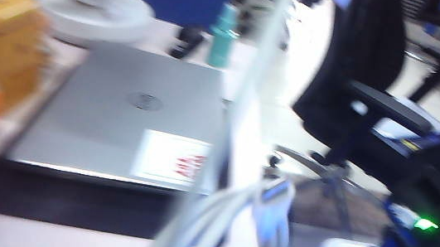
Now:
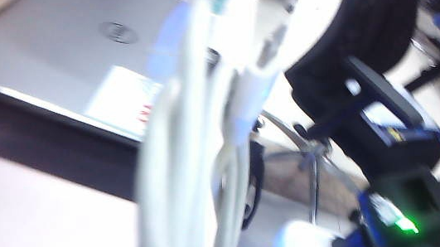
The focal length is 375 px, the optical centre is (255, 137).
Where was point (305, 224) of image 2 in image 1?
[341, 240]
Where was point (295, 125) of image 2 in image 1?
[312, 154]
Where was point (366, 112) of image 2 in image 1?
[377, 129]
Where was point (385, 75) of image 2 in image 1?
[388, 90]
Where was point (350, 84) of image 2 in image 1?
[356, 105]
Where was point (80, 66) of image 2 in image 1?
[119, 136]
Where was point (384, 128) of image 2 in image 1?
[397, 141]
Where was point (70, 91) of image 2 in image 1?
[115, 159]
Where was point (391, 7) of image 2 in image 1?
[379, 28]
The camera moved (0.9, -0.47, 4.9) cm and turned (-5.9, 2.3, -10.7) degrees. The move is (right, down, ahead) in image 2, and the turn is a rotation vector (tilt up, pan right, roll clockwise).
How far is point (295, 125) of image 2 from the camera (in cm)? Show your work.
Match in image 1: (312, 154)
Lens distortion: small
With the camera's turn undone = (312, 154) rotated by (5.9, -2.3, 10.7) degrees = (296, 124)
Disparity in x = 296 - 295 = 1 px, too small to triangulate
Depth by eye ≈ 133.8 cm
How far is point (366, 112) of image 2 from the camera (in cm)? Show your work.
Match in image 1: (377, 129)
Lens distortion: small
With the camera's turn undone = (377, 129) rotated by (5.9, -2.3, 10.7) degrees = (364, 112)
Disparity in x = 364 - 366 = -2 px, too small to triangulate
Depth by eye ≈ 113.5 cm
